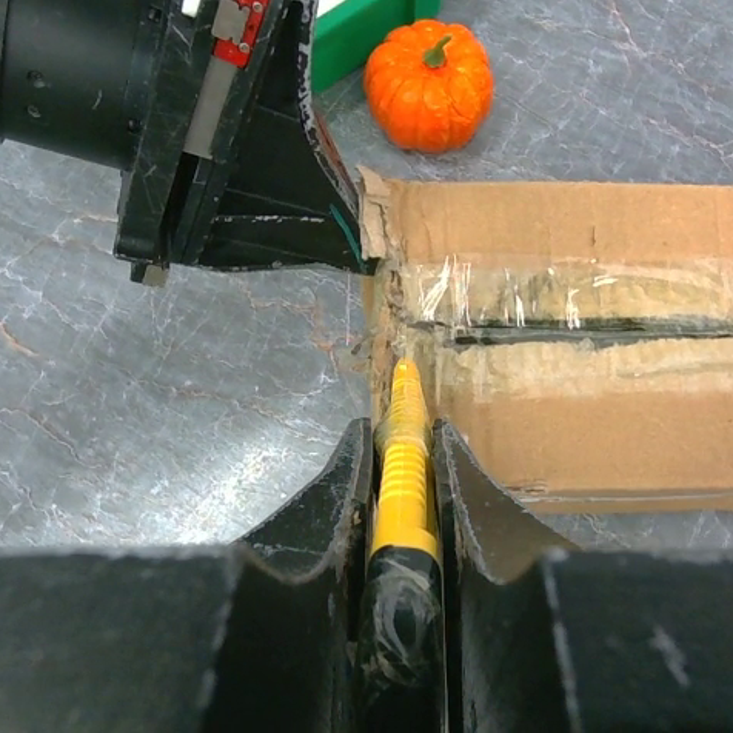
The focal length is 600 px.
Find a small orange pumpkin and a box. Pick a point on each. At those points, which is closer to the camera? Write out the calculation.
Small orange pumpkin: pixel (427, 77), depth ≈ 34.9 cm
Box: pixel (633, 347), depth ≈ 21.1 cm
Compare the depths: 21.1 < 34.9
Answer: box
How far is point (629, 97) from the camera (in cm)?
41.1
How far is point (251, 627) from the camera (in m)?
0.039
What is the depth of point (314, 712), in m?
0.061
